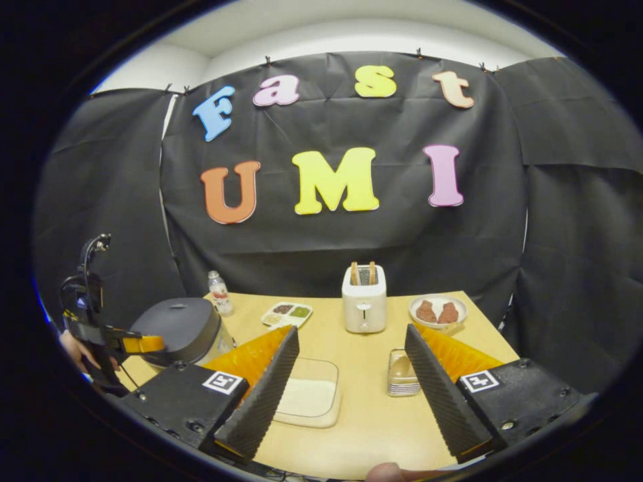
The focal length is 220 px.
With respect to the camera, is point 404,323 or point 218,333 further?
point 404,323

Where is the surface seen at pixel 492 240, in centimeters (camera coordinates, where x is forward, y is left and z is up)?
(75.8, -78.3, 0.7)

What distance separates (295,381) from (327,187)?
79.1 centimetres

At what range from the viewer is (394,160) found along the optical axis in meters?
0.81

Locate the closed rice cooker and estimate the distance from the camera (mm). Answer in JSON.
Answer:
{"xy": [183, 328], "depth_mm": 342}

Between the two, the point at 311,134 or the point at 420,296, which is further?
the point at 311,134

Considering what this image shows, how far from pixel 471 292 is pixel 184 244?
1.46 metres

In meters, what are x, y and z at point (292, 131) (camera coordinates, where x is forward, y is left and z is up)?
(0.842, 0.146, 0.555)

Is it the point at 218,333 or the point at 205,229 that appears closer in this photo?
the point at 218,333

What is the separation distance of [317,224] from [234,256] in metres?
0.43

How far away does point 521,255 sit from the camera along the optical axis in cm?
71.9

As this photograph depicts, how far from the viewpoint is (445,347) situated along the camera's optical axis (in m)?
0.09

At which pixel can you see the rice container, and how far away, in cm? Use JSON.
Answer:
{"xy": [311, 398], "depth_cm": 33.1}

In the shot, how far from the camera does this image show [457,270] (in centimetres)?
82.7

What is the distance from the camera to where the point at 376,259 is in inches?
34.71

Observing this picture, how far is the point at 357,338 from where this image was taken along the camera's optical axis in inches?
21.75

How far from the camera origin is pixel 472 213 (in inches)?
30.18

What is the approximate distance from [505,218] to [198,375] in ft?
3.72

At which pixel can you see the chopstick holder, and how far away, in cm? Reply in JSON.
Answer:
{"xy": [402, 375], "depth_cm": 32.8}

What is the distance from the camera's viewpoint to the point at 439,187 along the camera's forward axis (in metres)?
0.78
